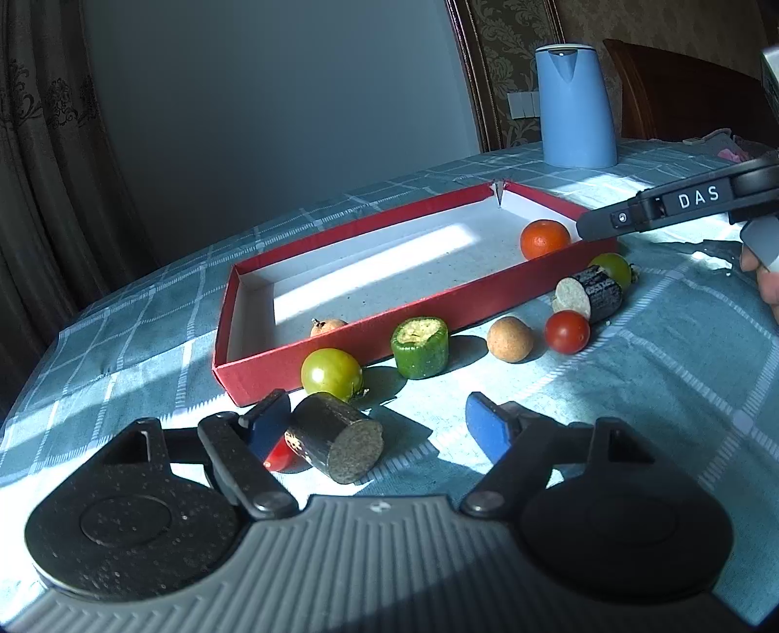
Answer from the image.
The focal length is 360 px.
1. Of the statements the blue kettle is nearer or the small brown round fruit at pixel (510, 339) is nearer, regarding closeness to the lens, which one holds?
The small brown round fruit is nearer
2. To tow the red tomato at pixel (566, 332) further from the centre of the photo, which side of it should the rope be tied to, left or right?
Right
3. Does a leftward nudge carry the small brown round fruit at pixel (510, 339) away from the centre or toward the centre of the image?
Toward the centre
4. From the point of view of a person staring straight into this camera, is the blue kettle toward their right or left?
Left
5. Would choosing the green tomato at pixel (328, 370) be an error if the request was for whichever of the green tomato at pixel (328, 370) and the blue kettle is further right in the image?
Yes
